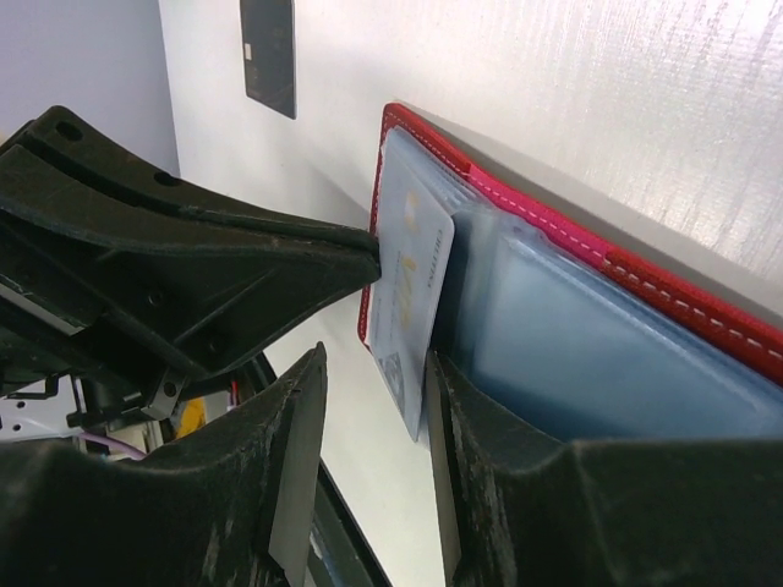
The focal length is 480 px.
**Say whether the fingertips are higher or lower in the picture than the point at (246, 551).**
higher

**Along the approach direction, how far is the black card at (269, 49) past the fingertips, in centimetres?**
18.0

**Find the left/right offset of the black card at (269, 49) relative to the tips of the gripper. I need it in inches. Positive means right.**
-2.3

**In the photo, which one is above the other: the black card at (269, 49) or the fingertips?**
the black card at (269, 49)

